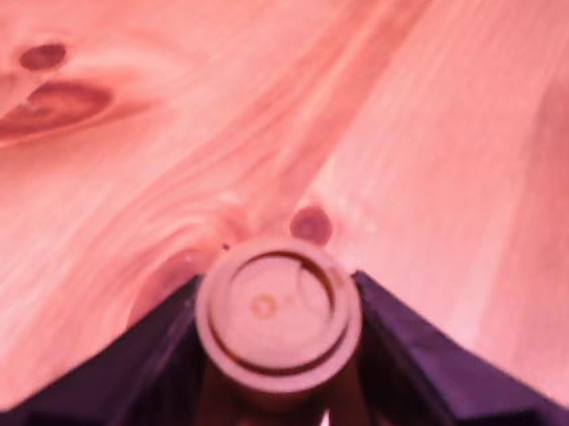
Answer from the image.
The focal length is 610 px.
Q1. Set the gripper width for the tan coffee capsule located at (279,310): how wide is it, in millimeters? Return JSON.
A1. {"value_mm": 27}

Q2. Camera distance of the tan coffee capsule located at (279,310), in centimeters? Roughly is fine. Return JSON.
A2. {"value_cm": 11}

